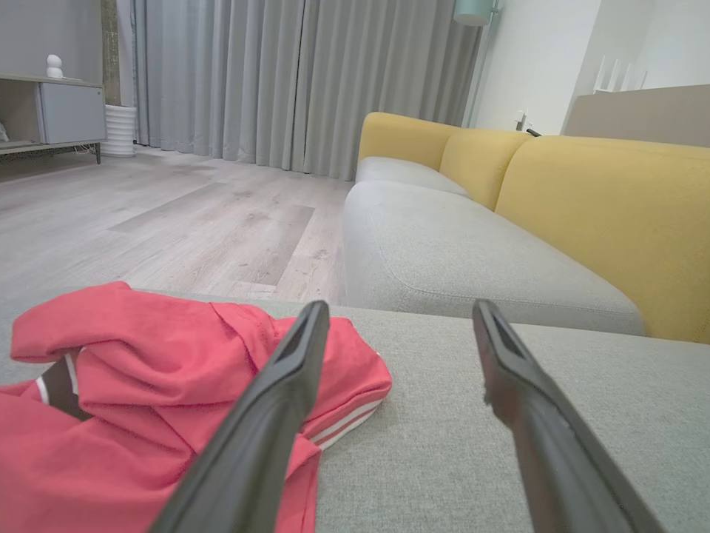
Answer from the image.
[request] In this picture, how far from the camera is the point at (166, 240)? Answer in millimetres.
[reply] 1506 millimetres
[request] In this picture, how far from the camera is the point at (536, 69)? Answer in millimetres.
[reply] 2026 millimetres
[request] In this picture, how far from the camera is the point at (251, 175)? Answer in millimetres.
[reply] 3013 millimetres
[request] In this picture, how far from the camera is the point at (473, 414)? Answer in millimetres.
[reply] 258 millimetres
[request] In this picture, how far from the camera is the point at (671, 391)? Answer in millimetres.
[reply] 316 millimetres
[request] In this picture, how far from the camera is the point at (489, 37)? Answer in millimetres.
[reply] 2956 millimetres
